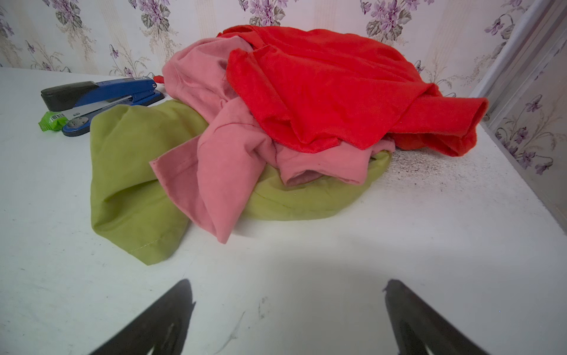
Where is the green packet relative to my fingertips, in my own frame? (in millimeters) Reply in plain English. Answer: Move the gripper 365mm left, 19mm up and 261mm forward.
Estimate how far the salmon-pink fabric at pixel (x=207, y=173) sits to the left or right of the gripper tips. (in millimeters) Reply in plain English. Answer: Just about 65mm left.
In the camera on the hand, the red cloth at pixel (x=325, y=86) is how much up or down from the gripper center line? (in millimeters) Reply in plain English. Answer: Estimate: 70mm up.
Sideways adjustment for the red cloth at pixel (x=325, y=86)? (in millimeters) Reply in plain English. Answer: 47mm right, approximately.
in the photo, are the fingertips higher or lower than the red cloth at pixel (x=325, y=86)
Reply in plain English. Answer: The fingertips are lower in the photo.
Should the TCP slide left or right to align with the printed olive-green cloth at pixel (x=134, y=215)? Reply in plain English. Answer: The printed olive-green cloth at pixel (x=134, y=215)? left.
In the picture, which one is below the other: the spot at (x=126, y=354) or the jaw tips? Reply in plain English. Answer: The spot at (x=126, y=354) appears below the jaw tips in the picture.
